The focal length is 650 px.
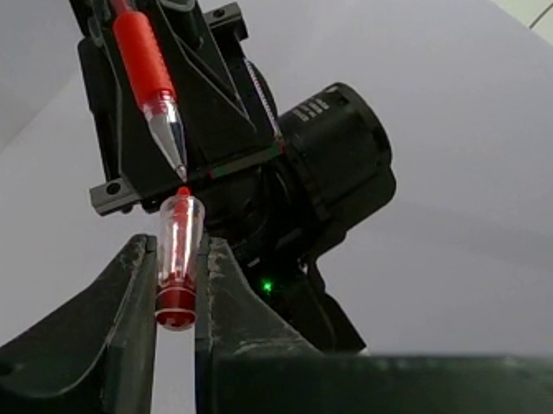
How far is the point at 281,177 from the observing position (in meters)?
0.342

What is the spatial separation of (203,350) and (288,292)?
10.35 inches

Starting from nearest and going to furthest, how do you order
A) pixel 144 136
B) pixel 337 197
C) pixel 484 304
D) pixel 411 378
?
pixel 411 378, pixel 144 136, pixel 337 197, pixel 484 304

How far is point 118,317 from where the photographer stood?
9.4 centimetres

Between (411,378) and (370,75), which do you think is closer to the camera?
(411,378)

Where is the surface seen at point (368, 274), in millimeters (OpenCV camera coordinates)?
(122, 90, 898)

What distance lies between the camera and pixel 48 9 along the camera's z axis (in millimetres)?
814

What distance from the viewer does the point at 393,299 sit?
89.2 centimetres

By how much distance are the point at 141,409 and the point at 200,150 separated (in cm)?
15.2

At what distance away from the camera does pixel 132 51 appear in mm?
171

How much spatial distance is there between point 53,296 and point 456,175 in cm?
59.2

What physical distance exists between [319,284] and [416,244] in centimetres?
55.9

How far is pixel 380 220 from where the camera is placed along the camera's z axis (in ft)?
2.968

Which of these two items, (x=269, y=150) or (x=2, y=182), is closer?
(x=269, y=150)

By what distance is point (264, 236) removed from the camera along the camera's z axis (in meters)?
0.350

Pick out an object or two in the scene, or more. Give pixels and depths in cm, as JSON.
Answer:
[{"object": "red pen", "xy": [127, 25], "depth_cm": 17.4}, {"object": "small red cap", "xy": [175, 261], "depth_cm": 13.8}]

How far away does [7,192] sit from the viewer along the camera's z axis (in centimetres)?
95.0

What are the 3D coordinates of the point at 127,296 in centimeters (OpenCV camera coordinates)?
(-2.4, 1.4, 10.3)
